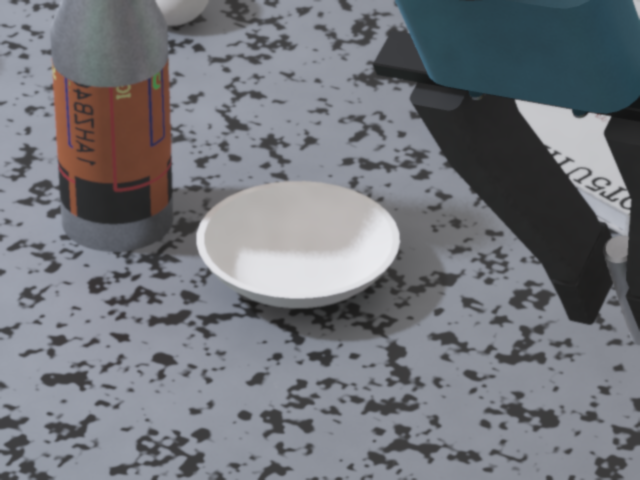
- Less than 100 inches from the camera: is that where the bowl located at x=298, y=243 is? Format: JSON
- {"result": true}
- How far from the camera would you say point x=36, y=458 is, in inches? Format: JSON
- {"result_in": 42.3}
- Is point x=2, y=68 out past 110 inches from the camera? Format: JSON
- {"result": false}
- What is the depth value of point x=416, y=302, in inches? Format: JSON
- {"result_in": 45.7}
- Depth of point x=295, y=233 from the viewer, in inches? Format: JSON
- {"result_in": 47.0}
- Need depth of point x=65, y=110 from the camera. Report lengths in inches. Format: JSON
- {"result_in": 45.6}
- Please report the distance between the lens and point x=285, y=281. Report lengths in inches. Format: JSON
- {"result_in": 45.9}
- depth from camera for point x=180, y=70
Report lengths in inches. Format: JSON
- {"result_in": 51.8}
